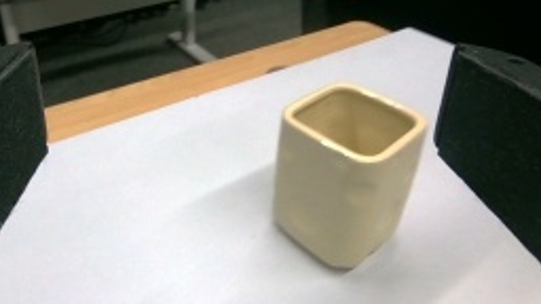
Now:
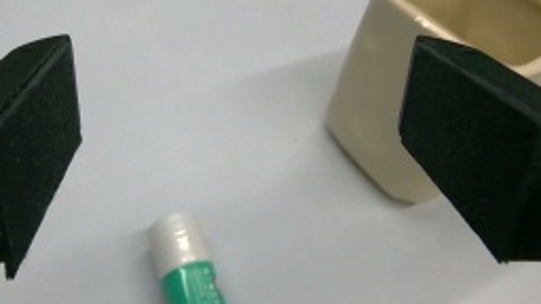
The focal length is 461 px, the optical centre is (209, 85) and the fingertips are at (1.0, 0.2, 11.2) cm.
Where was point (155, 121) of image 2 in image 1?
[139, 241]
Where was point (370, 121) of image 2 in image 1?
[303, 210]
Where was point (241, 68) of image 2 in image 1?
[202, 188]
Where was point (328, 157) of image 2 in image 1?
[280, 245]
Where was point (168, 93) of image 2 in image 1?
[145, 218]
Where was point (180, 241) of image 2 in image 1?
out of view
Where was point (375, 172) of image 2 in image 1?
[316, 249]
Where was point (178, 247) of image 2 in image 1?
out of view
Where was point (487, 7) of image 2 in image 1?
[365, 115]
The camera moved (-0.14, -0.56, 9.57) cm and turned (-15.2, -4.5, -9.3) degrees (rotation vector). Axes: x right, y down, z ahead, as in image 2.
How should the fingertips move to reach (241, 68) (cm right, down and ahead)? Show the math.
Same point in image 1: (202, 188)
Lens distortion: small
With the camera's turn undone = (202, 188) rotated by (15.2, 4.5, 9.3) degrees = (232, 65)
Shift in x = 232 − 241 = -9 px, too small to triangulate
Estimated depth ≈ 33.1 cm
Right of the camera = (x − centre x) × depth ÷ focal length = (241 − 209) × 33.1 ÷ 461 = 2.3 cm
Down from the camera = (y − centre y) × depth ÷ focal length = (68 − 85) × 33.1 ÷ 461 = -1.2 cm
From the fingertips = (right, down, depth) − fingertips = (2.3, -1.2, 33.1) − (1.0, 0.2, 11.2) = (1.3, -1.4, 21.9) cm
Between the fingers? no
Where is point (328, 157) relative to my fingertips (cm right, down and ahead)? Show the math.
Same point in image 1: (280, 245)
Lens distortion: small
With the camera's turn undone = (280, 245) rotated by (15.2, 4.5, 9.3) degrees = (296, 130)
Shift in x = 296 − 328 = -32 px
Pixels from centre = 296 − 209 = 87 px
Depth = (focal length × move right − pixels from centre × move ahead) ÷ shift = (461 × (-0.14) − 87 × 9.57) ÷ (-32) = (-64.54 − 832.59) ÷ (-32) = -897.13 ÷ (-32) = 28.0 cm
Right of the camera = (x − centre x) × depth ÷ focal length = (328 − 209) × 28.0 ÷ 461 = 7.2 cm
Down from the camera = (y − centre y) × depth ÷ focal length = (157 − 85) × 28.0 ÷ 461 = 4.4 cm
From the fingertips = (right, down, depth) − fingertips = (7.2, 4.4, 28.0) − (1.0, 0.2, 11.2) = (6.2, 4.2, 16.8) cm
Between the fingers? no
